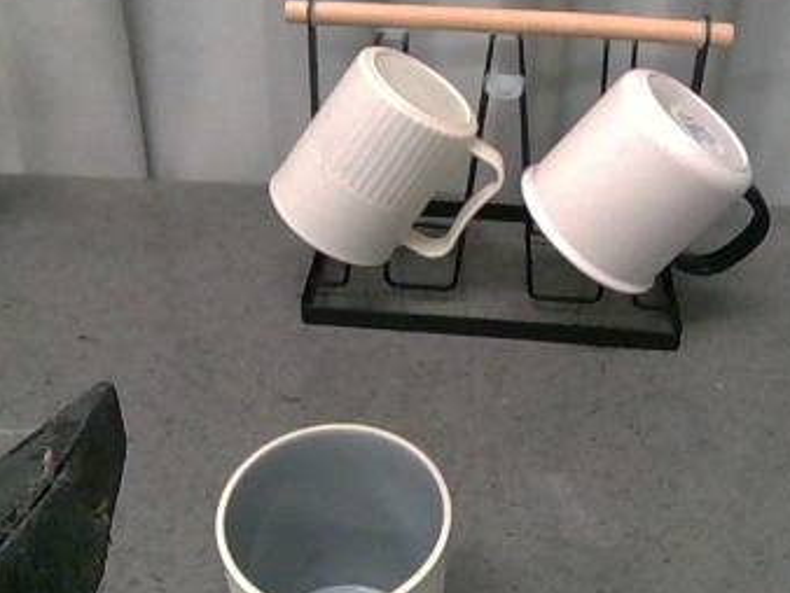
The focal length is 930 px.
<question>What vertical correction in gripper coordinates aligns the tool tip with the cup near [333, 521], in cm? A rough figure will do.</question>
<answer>It's 24 cm down.</answer>
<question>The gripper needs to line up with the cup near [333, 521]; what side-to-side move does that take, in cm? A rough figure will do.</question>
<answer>4 cm to the left, roughly.</answer>
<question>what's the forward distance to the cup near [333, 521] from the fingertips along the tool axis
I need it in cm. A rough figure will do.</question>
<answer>About 19 cm along the axis.</answer>
